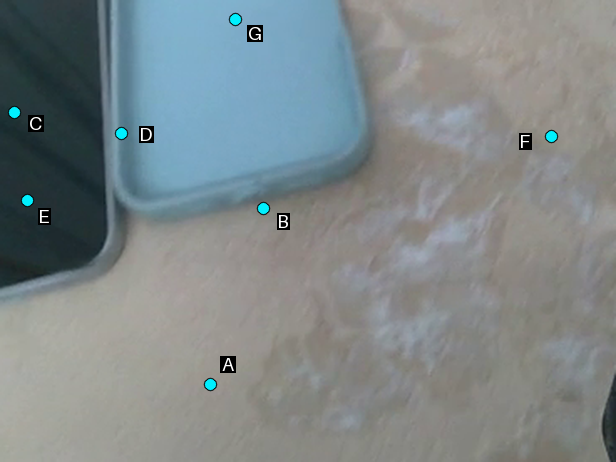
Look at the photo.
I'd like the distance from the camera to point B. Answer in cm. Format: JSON {"result_cm": 18.2}
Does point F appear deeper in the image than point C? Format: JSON {"result": false}
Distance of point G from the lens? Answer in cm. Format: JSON {"result_cm": 20.7}
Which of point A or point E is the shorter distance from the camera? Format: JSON {"result": "point A"}
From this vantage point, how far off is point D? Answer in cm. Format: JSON {"result_cm": 19.4}
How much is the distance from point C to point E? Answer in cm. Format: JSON {"result_cm": 3.4}
